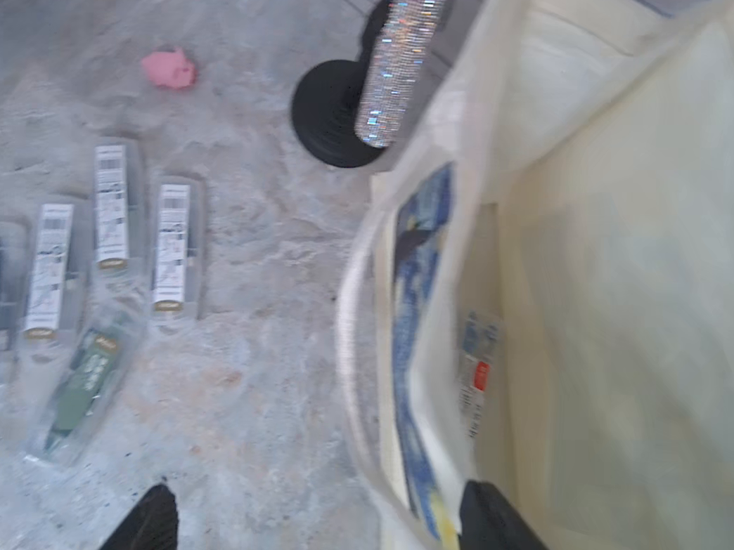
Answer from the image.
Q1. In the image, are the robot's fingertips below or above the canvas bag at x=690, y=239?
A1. below

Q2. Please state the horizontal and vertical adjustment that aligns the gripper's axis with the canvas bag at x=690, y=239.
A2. 21.8cm to the right; 3.9cm down

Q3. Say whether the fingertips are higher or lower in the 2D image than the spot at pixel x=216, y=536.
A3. higher

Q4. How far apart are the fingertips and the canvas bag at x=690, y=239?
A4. 29.1cm

